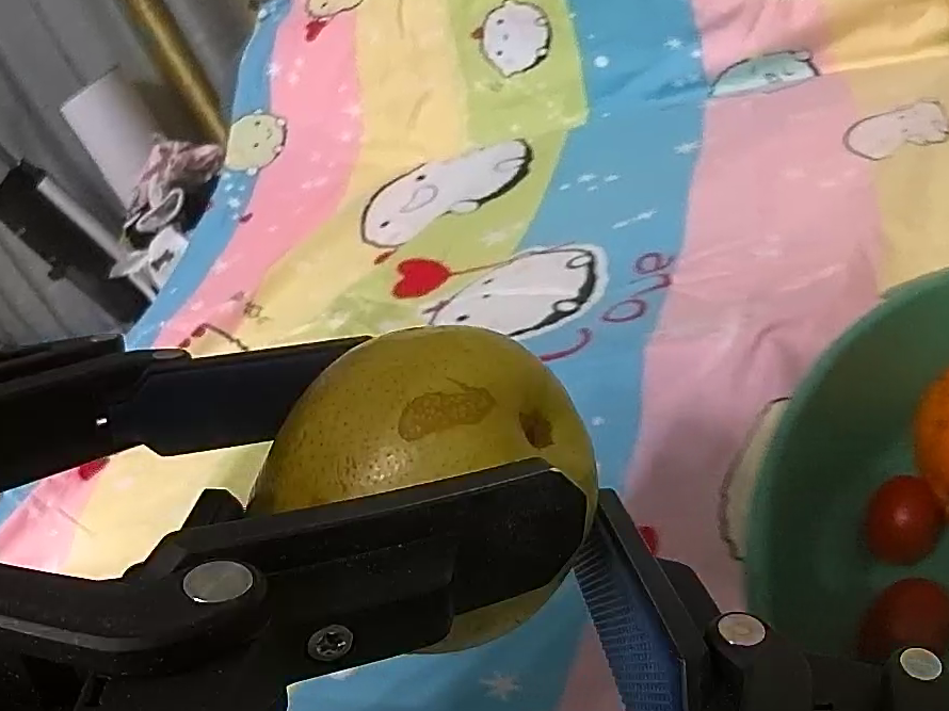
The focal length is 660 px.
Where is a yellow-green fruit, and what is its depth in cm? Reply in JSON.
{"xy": [415, 406], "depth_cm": 9.1}
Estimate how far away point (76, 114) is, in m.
1.169
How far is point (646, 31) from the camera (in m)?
0.518
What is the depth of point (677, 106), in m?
0.490
